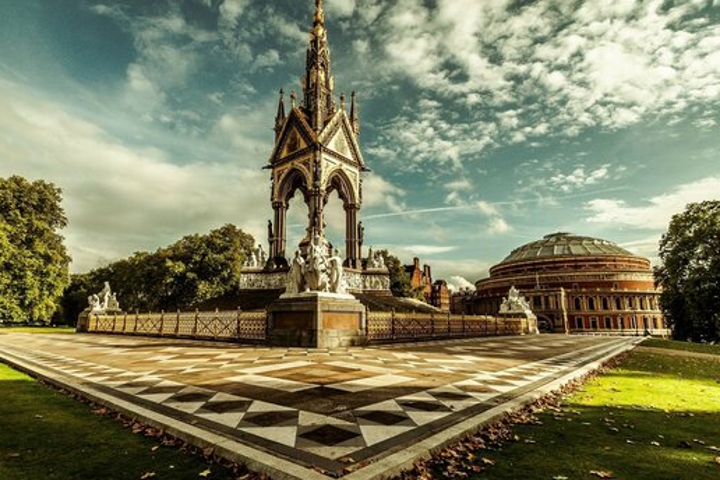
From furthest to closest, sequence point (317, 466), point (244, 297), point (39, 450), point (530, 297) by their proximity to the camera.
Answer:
1. point (530, 297)
2. point (244, 297)
3. point (39, 450)
4. point (317, 466)

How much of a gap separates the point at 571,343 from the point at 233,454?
20468 mm

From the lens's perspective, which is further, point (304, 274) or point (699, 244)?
point (699, 244)

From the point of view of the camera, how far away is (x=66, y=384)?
560cm

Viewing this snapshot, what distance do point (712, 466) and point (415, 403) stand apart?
2.58 metres

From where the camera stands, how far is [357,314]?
1370 centimetres

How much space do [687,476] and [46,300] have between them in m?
37.6

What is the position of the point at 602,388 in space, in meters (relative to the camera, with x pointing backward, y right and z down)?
(-6.76, 4.24, 2.62)

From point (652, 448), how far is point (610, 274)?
70882 mm

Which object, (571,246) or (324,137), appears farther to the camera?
(571,246)

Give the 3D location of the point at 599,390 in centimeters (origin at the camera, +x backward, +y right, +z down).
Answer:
(-661, 410, 259)

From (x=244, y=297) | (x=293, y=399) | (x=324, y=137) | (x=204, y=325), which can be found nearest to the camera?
(x=293, y=399)

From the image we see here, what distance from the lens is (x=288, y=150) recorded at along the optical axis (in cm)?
2946

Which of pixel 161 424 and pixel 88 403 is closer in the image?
pixel 161 424

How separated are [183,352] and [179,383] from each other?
579 cm

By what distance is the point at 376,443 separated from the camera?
3.08 m

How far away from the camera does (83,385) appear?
543 cm

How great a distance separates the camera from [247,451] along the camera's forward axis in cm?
280

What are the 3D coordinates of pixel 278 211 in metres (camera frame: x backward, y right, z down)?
(-28.38, -6.16, -2.11)

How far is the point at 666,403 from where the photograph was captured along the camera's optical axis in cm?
559

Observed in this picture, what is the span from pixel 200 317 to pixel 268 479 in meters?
15.8

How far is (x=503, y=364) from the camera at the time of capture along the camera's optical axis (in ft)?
28.5

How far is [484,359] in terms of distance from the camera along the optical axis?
9777mm
